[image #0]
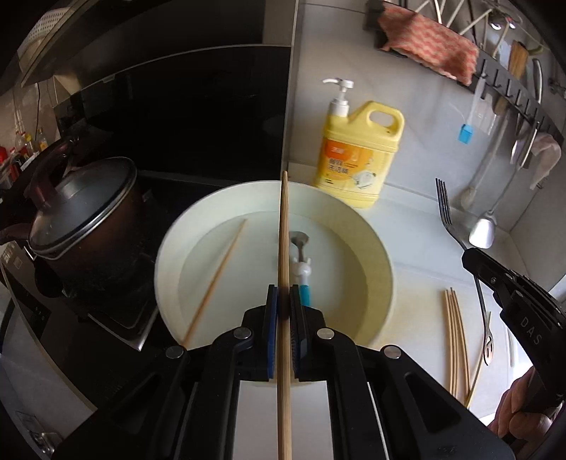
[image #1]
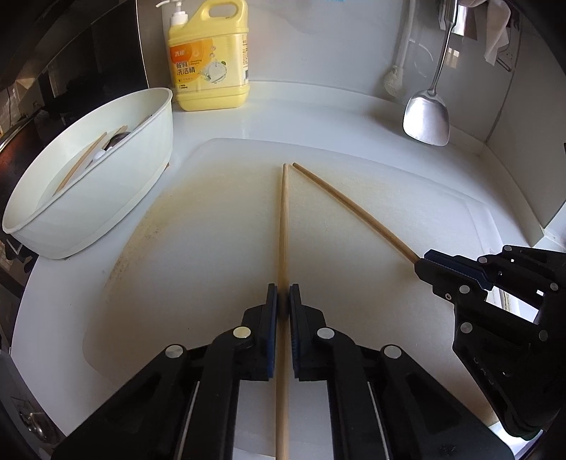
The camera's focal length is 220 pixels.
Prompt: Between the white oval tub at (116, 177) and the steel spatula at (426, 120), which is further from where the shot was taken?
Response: steel spatula

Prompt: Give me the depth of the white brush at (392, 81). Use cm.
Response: 27.7

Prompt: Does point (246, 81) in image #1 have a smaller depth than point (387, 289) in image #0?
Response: Nope

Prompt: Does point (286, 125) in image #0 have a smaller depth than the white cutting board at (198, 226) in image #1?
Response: Nope

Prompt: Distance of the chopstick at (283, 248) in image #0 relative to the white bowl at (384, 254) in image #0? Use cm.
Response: 16.9

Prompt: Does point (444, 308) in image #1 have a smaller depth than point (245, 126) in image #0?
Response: Yep

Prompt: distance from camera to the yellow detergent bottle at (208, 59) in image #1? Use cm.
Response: 24.4

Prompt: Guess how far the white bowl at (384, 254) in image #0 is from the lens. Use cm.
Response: 25.5

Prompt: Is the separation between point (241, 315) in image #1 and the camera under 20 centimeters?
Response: Yep

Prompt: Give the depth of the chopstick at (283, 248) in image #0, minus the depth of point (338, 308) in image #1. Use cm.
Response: 2.3

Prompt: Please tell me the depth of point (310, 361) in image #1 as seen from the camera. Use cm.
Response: 6.6

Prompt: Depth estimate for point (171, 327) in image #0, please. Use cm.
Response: 17.1

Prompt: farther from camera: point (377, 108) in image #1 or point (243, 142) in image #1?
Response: point (377, 108) in image #1

